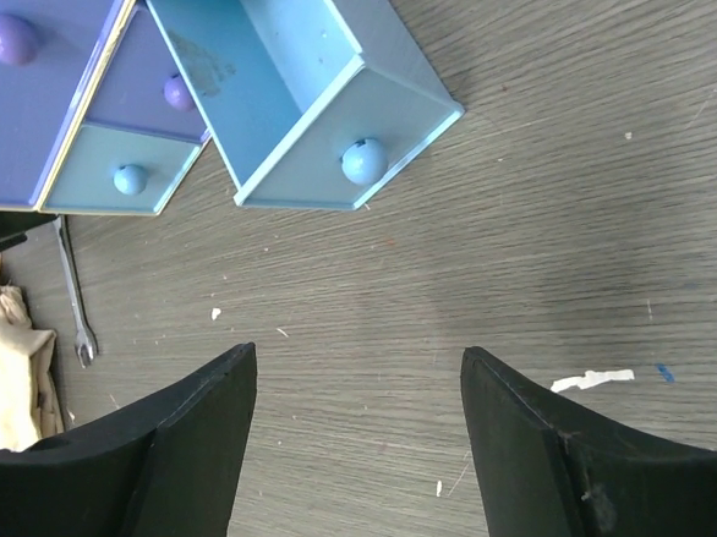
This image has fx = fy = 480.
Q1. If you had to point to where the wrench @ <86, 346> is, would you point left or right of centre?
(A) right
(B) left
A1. (B) left

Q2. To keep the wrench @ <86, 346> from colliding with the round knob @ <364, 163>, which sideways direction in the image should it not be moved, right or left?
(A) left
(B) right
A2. (B) right

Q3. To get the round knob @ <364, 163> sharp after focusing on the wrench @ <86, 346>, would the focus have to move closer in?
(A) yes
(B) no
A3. (A) yes

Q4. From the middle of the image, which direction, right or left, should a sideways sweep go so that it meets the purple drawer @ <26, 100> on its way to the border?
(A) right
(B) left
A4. (B) left

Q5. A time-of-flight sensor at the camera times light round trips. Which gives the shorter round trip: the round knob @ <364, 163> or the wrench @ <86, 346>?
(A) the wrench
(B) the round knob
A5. (B) the round knob

